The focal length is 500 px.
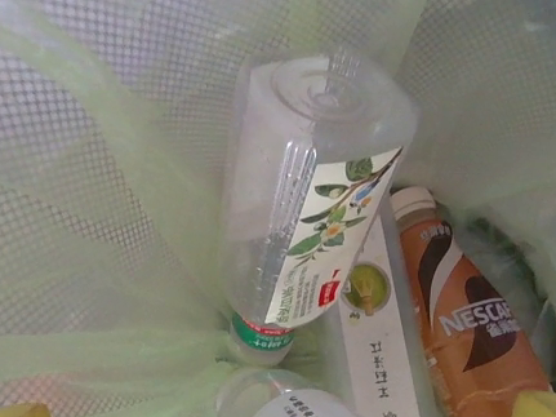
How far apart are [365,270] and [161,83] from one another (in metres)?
0.163

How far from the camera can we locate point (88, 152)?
0.162m

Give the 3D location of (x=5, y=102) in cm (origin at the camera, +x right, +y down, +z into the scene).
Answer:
(-7.3, -2.8, 13.4)

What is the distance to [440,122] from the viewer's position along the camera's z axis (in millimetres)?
251

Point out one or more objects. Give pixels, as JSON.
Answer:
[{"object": "clear bottle", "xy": [301, 199]}]

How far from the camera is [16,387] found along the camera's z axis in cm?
15.2

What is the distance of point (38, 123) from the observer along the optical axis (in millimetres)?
143

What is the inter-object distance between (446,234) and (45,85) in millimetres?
243

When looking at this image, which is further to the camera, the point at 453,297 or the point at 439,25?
the point at 453,297

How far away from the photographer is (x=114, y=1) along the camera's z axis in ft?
0.469

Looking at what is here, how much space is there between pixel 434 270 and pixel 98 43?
21.9 centimetres

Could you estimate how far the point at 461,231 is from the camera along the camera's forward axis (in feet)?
1.079

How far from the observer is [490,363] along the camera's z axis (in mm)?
257

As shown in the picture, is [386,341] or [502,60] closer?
[502,60]

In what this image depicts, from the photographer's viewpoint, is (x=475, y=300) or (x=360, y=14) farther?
(x=475, y=300)

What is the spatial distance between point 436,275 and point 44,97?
8.90 inches

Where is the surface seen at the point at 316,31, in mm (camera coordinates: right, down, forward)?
(14, -65, 188)

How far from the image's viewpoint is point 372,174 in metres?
0.180
